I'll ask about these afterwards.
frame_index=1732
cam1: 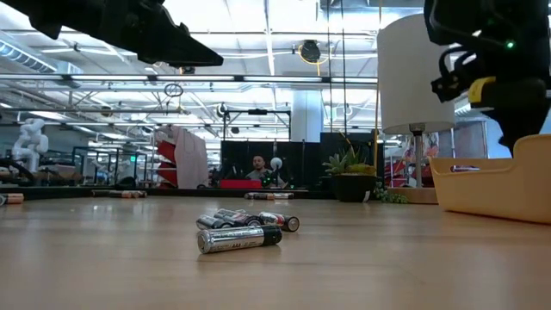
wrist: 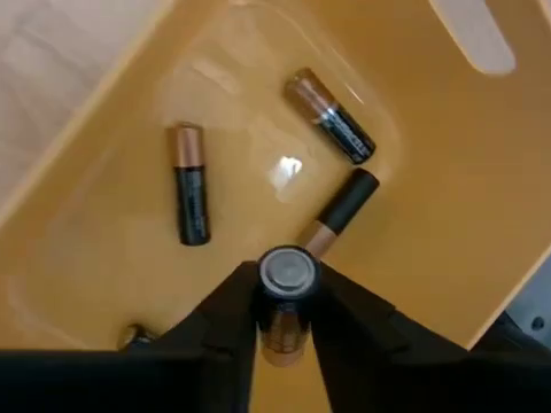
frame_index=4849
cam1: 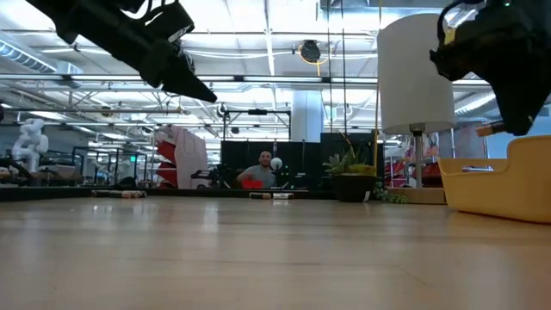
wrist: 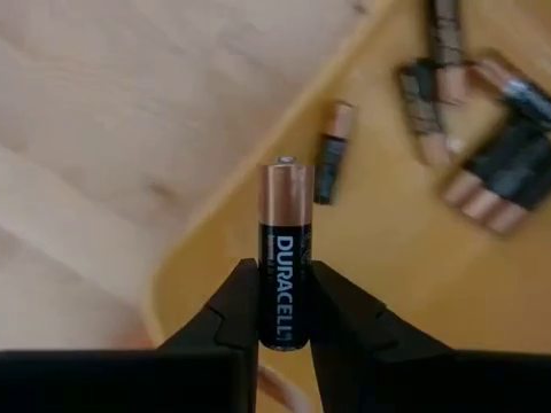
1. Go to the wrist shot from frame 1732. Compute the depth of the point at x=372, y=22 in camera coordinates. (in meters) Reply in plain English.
The distance from the camera to the point at x=372, y=22 comes out to 0.139 meters.
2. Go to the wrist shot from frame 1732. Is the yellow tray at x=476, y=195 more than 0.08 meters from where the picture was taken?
yep
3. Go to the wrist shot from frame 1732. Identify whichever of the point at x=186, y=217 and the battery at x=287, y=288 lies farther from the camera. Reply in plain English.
Of the pair the point at x=186, y=217 and the battery at x=287, y=288, the one farther out is the point at x=186, y=217.
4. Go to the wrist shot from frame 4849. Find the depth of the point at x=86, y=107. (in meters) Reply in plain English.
As far as I can tell, the point at x=86, y=107 is 0.183 meters from the camera.
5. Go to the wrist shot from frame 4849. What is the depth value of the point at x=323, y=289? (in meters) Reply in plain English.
The camera sees the point at x=323, y=289 at a depth of 0.085 meters.
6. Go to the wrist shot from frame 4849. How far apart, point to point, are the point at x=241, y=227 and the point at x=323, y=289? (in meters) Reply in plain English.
The real-world distance between the point at x=241, y=227 and the point at x=323, y=289 is approximately 0.117 meters.
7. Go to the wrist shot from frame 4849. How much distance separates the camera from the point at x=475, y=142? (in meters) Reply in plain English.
The point at x=475, y=142 sits 0.184 meters from the camera.
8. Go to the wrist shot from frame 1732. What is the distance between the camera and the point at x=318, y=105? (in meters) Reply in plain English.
The z-distance from the camera to the point at x=318, y=105 is 0.159 meters.
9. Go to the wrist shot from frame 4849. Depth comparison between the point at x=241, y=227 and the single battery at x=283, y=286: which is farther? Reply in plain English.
From the camera's viewpoint, the farther of the point at x=241, y=227 and the single battery at x=283, y=286 is the point at x=241, y=227.
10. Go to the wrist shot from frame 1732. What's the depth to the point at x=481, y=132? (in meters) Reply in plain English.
Relative to the camera, the point at x=481, y=132 sits at a depth of 0.141 meters.
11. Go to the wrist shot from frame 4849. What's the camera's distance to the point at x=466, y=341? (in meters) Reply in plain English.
The point at x=466, y=341 lies at roughly 0.202 meters from the camera.
